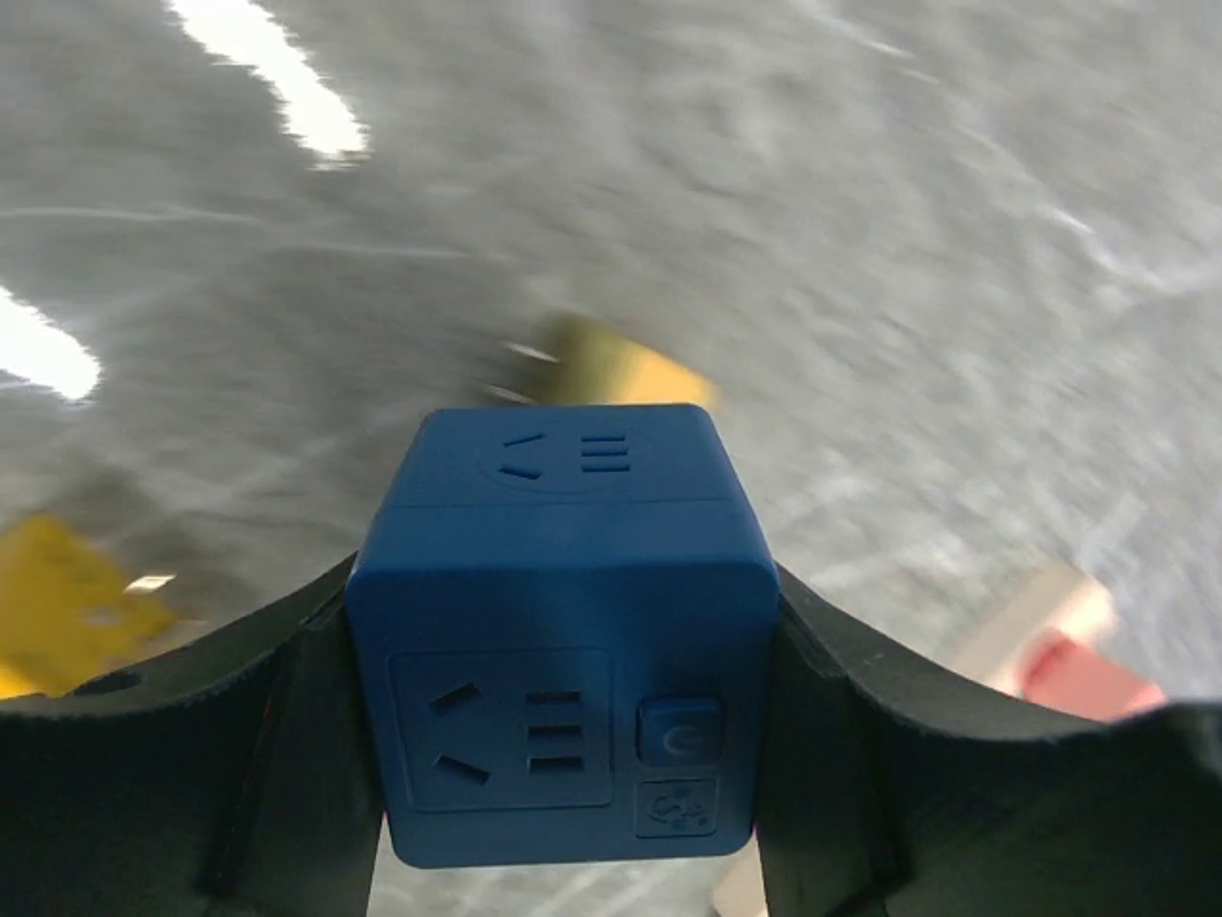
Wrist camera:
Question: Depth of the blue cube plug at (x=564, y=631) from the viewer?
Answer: Approximately 4.0in.

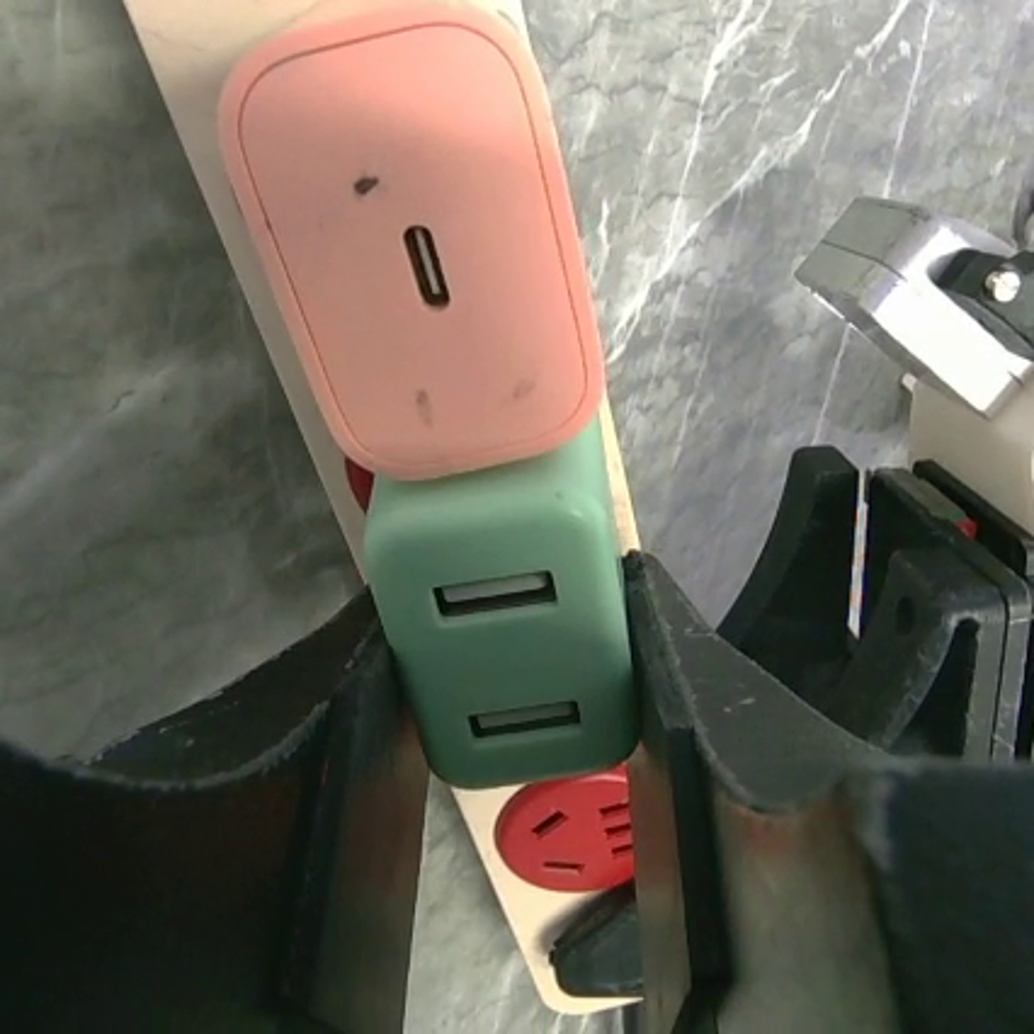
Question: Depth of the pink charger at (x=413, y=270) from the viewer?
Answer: Approximately 3.9in.

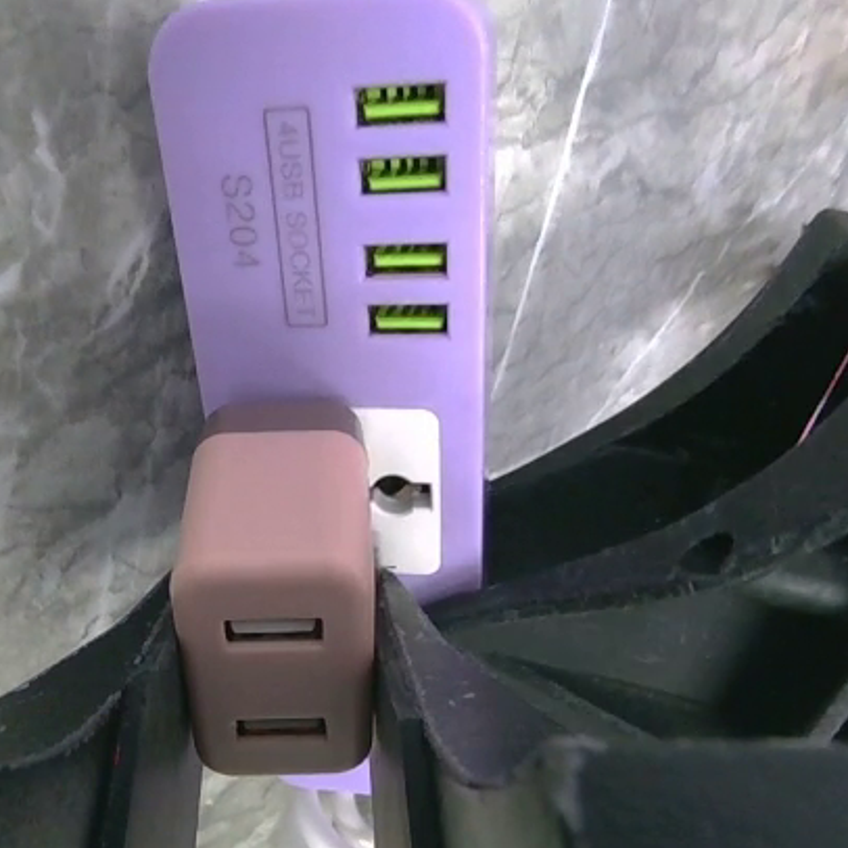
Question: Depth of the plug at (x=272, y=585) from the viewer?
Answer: Approximately 4.3in.

